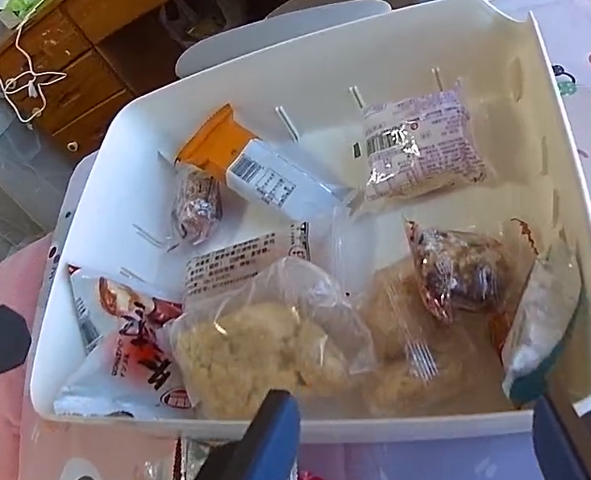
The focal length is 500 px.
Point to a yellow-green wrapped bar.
not in frame
Could you work out the distance between point (359, 291) and point (92, 214)? (in cm)
20.0
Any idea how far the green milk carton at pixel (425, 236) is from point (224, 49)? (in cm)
no green milk carton in this image
Point (137, 165) further away than point (538, 427)?
yes
Identify whichever of point (341, 242) and the teal-edged packet lies farther from the camera.
point (341, 242)
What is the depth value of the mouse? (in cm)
can't see any mouse
